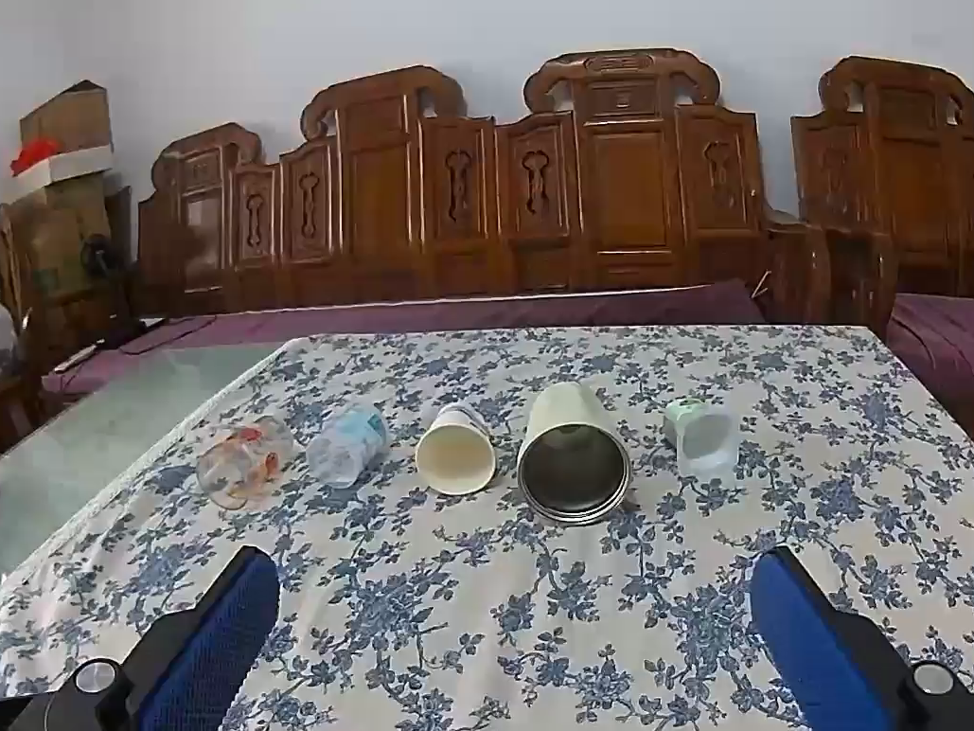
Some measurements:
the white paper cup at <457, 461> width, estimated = 7.2 centimetres
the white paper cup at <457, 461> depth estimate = 52.5 centimetres
